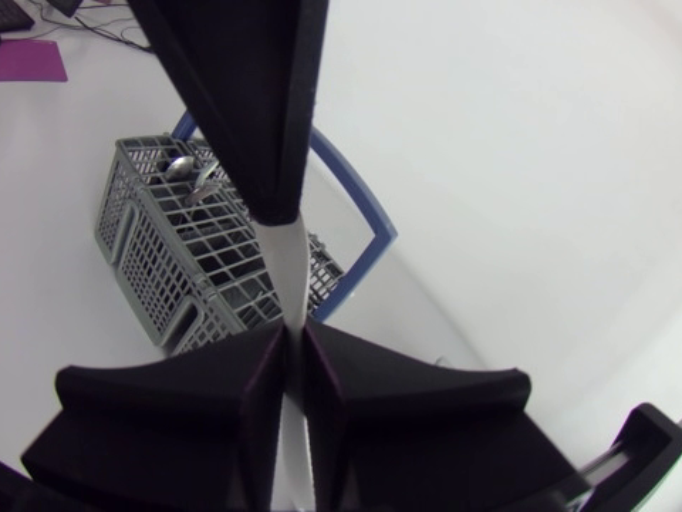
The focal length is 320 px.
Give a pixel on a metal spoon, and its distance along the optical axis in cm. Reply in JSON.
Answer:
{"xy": [183, 168], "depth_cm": 24.0}

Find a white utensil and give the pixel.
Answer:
(282, 263)

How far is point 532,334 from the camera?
0.668m

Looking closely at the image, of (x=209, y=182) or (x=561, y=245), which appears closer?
(x=209, y=182)

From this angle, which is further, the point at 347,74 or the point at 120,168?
the point at 347,74

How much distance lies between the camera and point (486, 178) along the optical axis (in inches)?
25.76

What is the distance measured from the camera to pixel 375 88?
0.714 metres

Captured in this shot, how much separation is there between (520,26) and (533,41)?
0.048 m

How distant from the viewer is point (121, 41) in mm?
611

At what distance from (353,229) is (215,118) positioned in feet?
2.116

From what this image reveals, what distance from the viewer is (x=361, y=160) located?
0.773 metres

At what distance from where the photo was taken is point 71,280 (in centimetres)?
22.3

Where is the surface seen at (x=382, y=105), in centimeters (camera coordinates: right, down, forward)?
(10.9, -35.7, 71.7)

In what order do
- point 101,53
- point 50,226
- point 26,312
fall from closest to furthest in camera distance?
point 26,312, point 50,226, point 101,53

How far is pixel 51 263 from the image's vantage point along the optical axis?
8.41 inches

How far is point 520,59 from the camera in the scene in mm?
547

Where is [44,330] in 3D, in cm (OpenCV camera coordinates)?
(-24.0, 6.7, 17.7)

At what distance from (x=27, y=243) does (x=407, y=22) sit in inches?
33.66

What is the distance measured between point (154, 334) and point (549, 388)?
0.870 m
